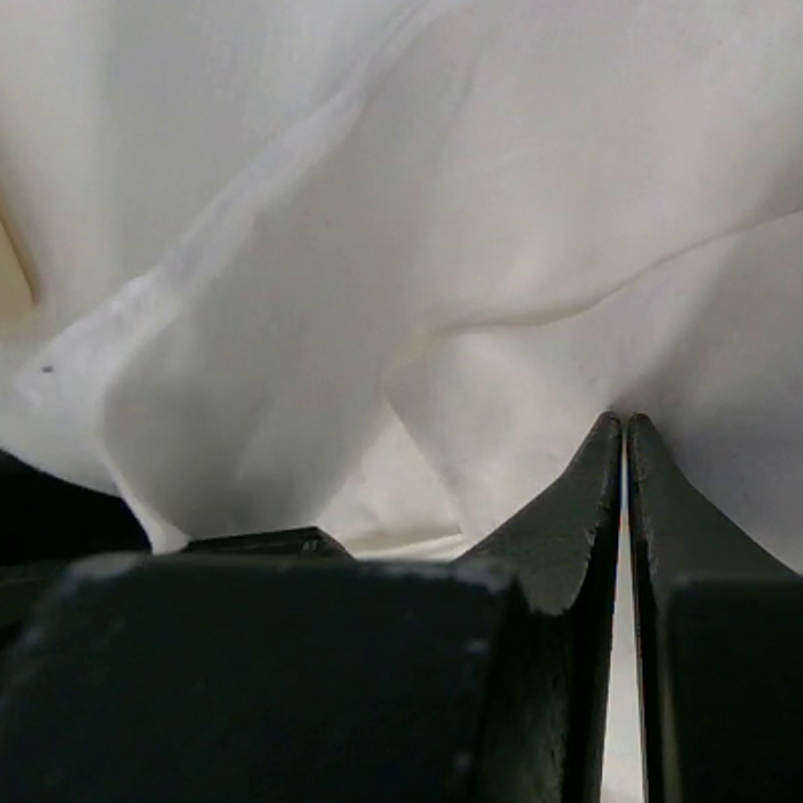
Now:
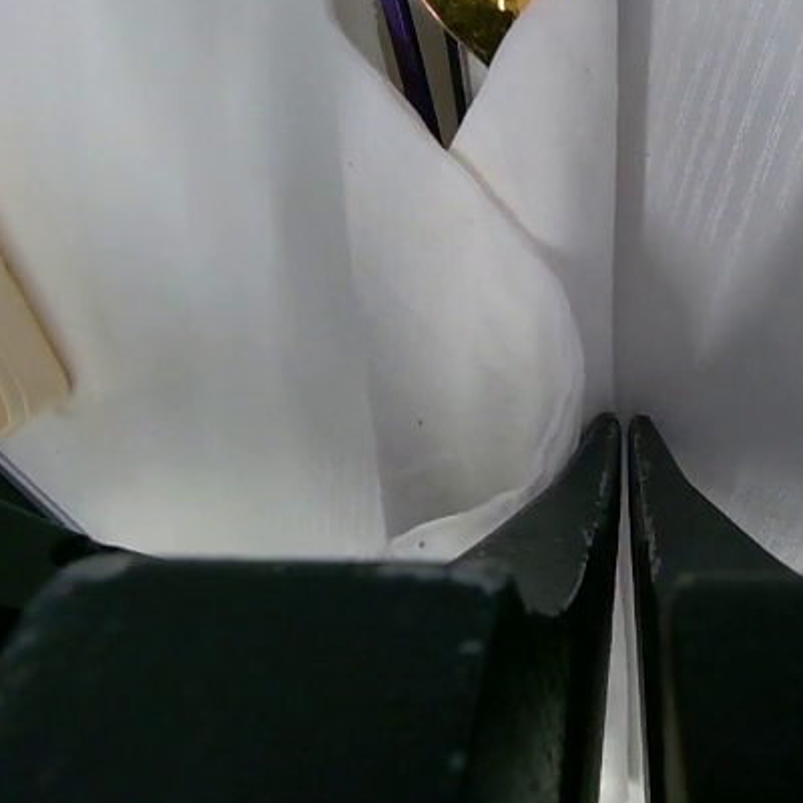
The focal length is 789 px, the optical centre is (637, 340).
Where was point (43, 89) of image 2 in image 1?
out of view
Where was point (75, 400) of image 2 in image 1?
[27, 317]
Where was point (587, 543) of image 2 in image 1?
on the gripper
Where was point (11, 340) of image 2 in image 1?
out of view
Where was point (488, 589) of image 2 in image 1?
on the gripper
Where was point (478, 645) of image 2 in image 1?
on the gripper
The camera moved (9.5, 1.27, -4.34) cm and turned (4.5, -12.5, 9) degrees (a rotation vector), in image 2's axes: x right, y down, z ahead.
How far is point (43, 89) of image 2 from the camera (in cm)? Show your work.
Same point in image 1: out of view, so can't triangulate
Depth ≈ 22.8 cm
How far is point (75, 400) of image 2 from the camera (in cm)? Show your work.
Same point in image 1: (27, 317)
Lens distortion: too large to triangulate
Depth ≈ 29.8 cm
